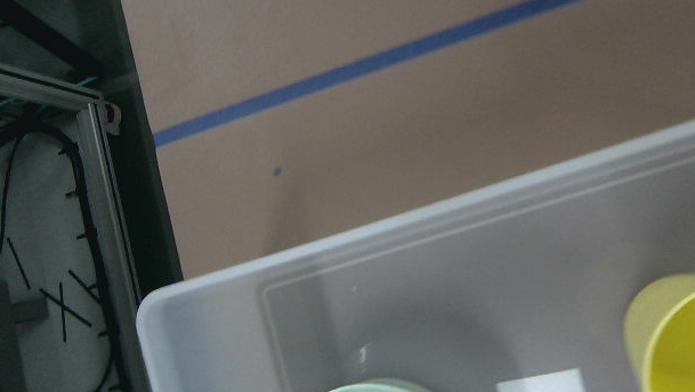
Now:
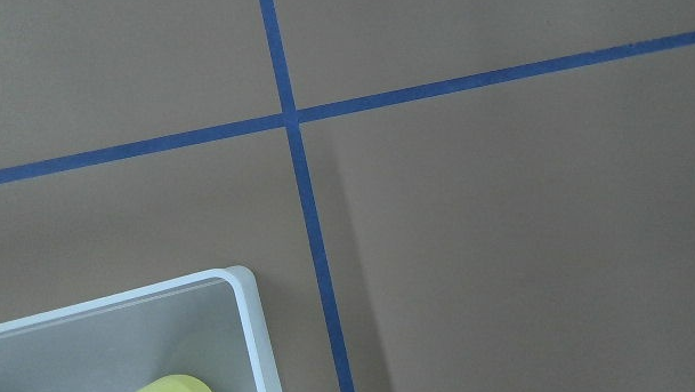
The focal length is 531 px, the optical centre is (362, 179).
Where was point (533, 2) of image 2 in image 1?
out of view
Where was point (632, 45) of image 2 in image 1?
out of view
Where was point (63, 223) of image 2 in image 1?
[505, 94]
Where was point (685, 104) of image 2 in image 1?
out of view
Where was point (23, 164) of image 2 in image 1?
[450, 29]
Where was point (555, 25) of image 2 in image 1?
out of view
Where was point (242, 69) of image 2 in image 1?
out of view
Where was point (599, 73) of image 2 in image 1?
out of view
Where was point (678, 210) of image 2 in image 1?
out of view
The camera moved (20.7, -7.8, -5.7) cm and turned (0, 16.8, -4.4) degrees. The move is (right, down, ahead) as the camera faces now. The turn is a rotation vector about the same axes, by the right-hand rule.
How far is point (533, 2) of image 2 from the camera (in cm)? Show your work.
Match in image 1: out of view, so can't triangulate
Depth ≈ 40.4 cm
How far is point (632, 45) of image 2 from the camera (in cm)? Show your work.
Match in image 1: out of view, so can't triangulate
Depth ≈ 40.8 cm
